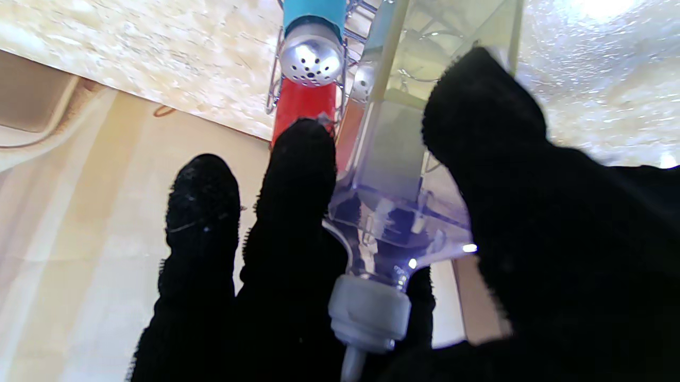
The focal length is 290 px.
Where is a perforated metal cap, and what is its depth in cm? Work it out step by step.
Pixel: (312, 64)
Edges: (280, 54), (342, 54)
Size in pixels = 342 - 280 = 62 px
True size ≈ 3.6 cm
Depth = focal length · true size / size in pixels = 290 · 3.6 / 62 = 16.8 cm
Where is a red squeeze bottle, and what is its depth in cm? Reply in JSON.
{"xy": [305, 101], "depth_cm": 19.5}
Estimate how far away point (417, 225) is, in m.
0.089
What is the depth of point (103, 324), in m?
0.279
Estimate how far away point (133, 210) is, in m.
0.326
